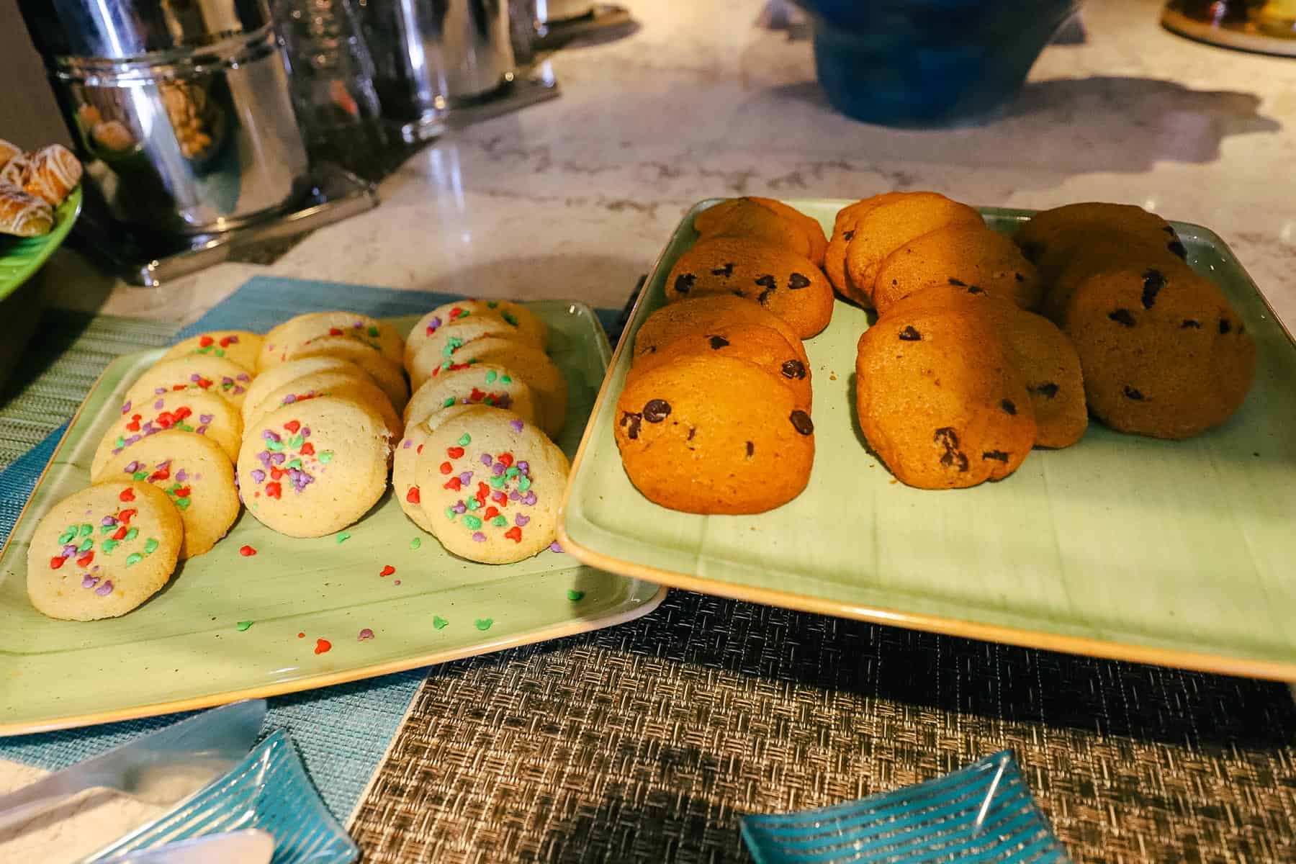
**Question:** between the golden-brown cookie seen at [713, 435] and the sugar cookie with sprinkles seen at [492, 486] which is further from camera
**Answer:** the sugar cookie with sprinkles

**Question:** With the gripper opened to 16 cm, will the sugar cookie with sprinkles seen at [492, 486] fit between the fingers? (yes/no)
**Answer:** yes

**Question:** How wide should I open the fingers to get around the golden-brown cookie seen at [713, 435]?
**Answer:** 6.8 cm

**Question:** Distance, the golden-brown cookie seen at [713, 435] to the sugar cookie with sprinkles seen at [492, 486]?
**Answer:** 11.0 cm

